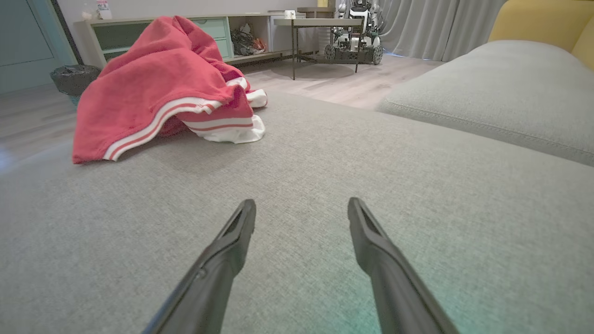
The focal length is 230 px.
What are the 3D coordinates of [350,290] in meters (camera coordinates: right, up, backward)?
(0.027, -0.062, -0.114)

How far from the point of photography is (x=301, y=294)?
0.11 metres

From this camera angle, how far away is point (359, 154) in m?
0.22

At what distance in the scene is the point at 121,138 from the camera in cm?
23.8

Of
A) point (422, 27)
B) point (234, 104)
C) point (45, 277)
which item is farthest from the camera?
point (422, 27)

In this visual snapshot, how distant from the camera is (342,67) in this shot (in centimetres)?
252.7

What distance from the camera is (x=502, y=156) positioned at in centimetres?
21.8

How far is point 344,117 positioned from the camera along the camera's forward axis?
30.5 cm

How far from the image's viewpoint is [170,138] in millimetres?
268

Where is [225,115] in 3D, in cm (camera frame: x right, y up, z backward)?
(-6.9, 4.9, -22.5)

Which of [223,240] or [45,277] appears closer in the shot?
[223,240]

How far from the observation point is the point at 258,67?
2.55 m

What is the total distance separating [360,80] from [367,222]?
2.16 meters

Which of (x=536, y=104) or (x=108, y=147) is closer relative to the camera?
(x=108, y=147)

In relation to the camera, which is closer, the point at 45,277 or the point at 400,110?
the point at 45,277

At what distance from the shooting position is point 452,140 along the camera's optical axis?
0.25 metres

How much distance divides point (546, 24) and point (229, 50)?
252.1cm

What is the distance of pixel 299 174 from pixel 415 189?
9.1cm

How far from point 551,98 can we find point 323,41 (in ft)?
9.60

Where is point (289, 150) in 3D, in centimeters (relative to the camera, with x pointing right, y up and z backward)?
(-0.6, 1.5, -23.0)

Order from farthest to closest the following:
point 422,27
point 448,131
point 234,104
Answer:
point 422,27, point 448,131, point 234,104

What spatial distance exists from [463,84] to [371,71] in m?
2.02

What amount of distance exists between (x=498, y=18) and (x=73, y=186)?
2.87 m
